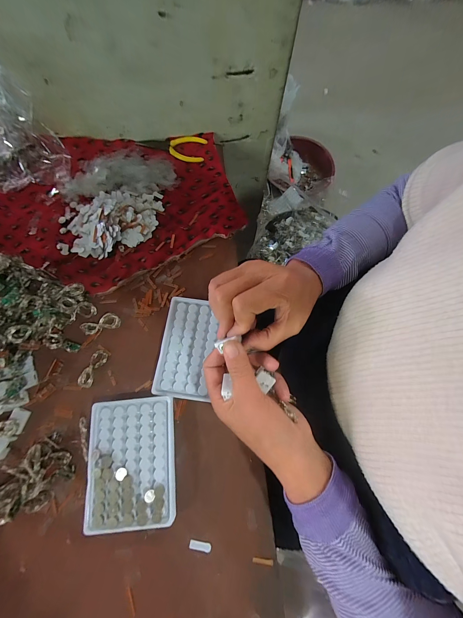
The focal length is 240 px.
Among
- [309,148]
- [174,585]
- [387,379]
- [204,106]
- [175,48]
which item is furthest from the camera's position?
[309,148]

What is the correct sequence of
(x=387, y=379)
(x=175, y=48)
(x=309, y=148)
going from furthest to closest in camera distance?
(x=309, y=148) > (x=175, y=48) > (x=387, y=379)

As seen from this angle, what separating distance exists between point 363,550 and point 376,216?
36.1 cm

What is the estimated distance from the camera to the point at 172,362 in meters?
0.321

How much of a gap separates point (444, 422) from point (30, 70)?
0.604 metres

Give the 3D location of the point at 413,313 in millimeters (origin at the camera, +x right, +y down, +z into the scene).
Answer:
(153, 4, 207)

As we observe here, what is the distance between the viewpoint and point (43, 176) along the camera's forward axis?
15.59 inches

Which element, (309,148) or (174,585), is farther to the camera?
(309,148)

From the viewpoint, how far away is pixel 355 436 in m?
0.229

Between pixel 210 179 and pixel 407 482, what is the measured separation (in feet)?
1.467

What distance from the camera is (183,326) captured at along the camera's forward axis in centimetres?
33.5

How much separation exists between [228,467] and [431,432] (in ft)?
0.716

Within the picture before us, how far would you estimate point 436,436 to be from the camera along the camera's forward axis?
17.2cm

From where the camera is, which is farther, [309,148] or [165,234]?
[309,148]

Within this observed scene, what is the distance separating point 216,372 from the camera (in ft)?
0.866

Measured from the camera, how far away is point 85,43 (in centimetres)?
31.6

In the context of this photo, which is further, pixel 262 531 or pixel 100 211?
pixel 100 211

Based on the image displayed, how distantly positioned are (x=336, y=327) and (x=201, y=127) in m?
0.412

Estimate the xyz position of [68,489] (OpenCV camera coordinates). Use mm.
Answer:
(-190, 209, 284)

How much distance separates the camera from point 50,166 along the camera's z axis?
39.4 cm

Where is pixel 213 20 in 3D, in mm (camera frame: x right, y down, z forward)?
(-23, -361, 307)

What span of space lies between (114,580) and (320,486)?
0.794ft

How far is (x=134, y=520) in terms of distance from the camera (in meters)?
0.262
